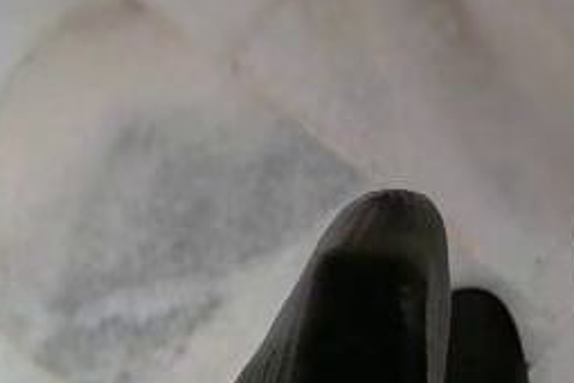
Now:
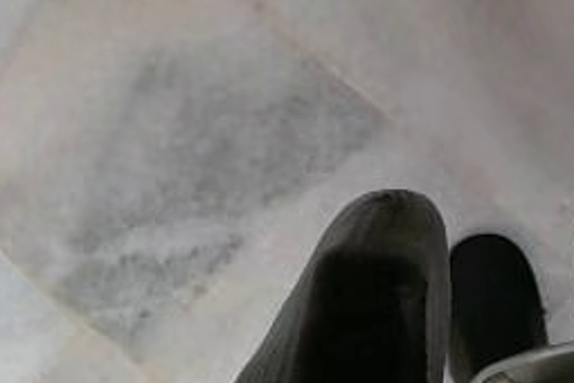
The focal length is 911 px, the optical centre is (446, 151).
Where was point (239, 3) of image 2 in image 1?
[216, 65]
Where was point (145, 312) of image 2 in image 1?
[125, 374]
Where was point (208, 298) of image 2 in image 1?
[188, 358]
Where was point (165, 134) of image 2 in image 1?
[144, 196]
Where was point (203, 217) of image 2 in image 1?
[183, 278]
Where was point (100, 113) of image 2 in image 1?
[79, 177]
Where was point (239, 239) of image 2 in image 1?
[218, 299]
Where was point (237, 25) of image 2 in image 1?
[214, 87]
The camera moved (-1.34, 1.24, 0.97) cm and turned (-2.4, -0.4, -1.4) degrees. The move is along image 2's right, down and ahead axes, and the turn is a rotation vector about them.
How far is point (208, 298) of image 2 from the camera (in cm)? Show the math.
Match in image 1: (188, 358)
Lens distortion: small
Without the rotation = (188, 358) rotated by (2.4, 0.4, 1.4) degrees = (193, 312)
Disparity in x = 193 - 208 = -15 px
Pixels from centre = 193 - 446 = -253 px
Depth = (focal length * move right - pixels from centre * move ahead) / disparity = (911 * (-1.34) - (-253) * 0.97) / (-15) = (-1220.74 - (-245.41)) / (-15) = -975.33 / (-15) = 65.0 cm
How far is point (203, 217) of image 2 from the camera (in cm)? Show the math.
Match in image 1: (183, 278)
Lens distortion: small
Without the rotation = (183, 278) rotated by (2.4, 0.4, 1.4) degrees = (189, 233)
Disparity in y = 233 - 217 = 16 px
Pixels from centre = 233 - 151 = 82 px
Depth = (focal length * move down - pixels from centre * move ahead) / disparity = (911 * 1.24 - 82 * 0.97) / 16 = (1129.64 - 79.54) / 16 = 1050.1 / 16 = 65.6 cm
